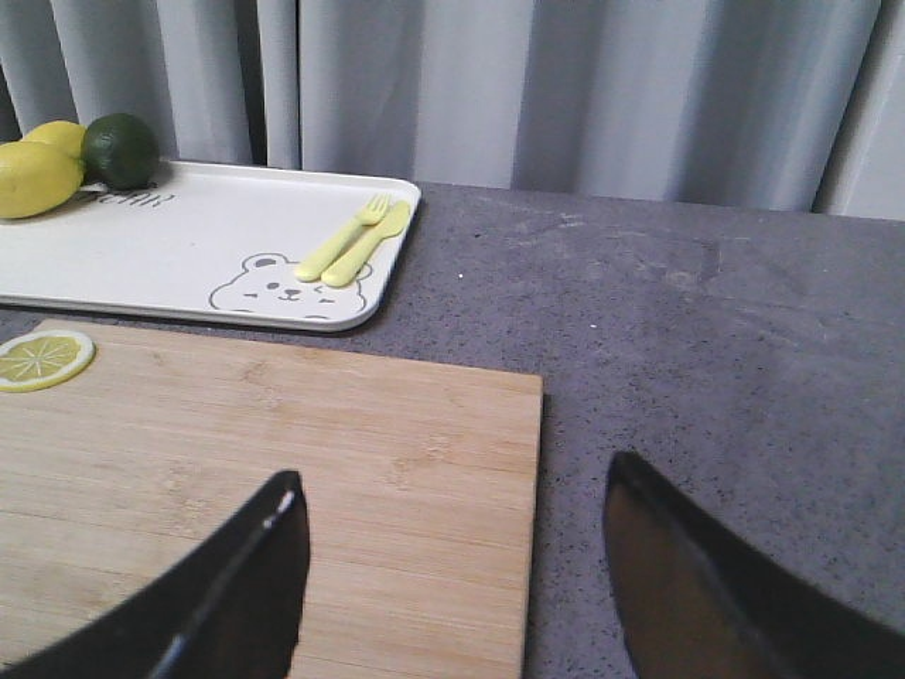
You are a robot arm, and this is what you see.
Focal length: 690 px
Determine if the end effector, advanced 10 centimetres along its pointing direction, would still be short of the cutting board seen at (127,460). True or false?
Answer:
true
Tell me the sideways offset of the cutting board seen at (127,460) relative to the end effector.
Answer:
left 17 centimetres
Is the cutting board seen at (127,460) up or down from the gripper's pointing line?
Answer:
down
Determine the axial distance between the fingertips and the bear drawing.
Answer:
~40 centimetres
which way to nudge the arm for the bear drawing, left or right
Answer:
left
